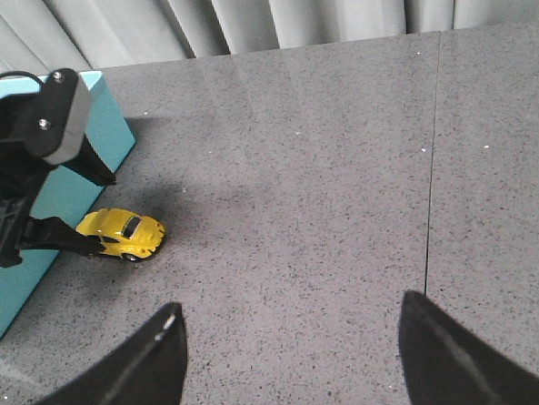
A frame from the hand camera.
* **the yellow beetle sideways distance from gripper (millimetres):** left 160
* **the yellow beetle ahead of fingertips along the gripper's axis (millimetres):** 304
